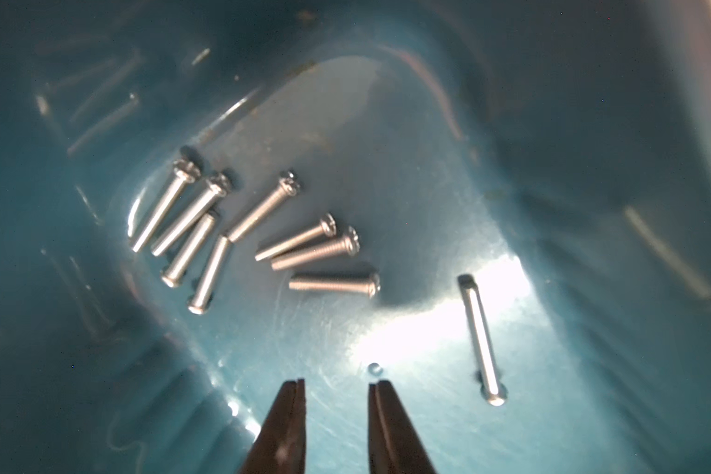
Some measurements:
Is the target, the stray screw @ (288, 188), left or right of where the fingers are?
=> left
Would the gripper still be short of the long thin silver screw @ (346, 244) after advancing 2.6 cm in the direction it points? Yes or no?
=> yes
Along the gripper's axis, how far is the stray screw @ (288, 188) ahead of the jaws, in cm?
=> 4.2 cm
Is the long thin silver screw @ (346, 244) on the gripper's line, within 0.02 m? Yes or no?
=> no
